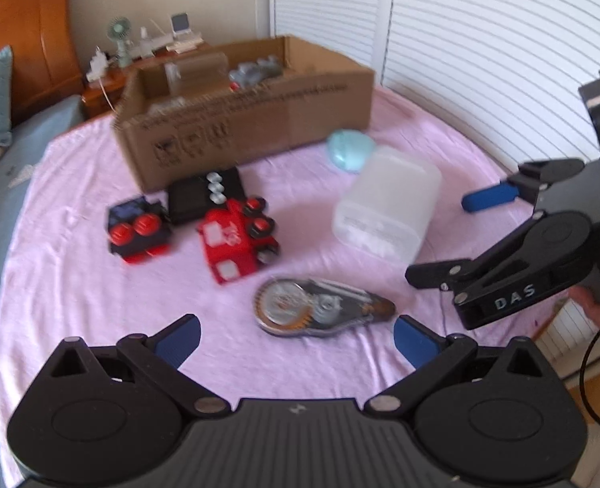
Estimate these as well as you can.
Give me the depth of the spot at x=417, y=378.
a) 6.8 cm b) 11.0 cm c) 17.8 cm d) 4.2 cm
a) 6.8 cm
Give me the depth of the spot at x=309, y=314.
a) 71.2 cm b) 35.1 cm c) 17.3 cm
c) 17.3 cm
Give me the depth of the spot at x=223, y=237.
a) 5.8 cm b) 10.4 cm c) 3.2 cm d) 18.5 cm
d) 18.5 cm
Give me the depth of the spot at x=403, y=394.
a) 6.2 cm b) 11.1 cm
a) 6.2 cm
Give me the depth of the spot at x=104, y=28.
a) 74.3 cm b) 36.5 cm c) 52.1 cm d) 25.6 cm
a) 74.3 cm
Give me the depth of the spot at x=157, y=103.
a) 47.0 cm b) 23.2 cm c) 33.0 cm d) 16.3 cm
c) 33.0 cm
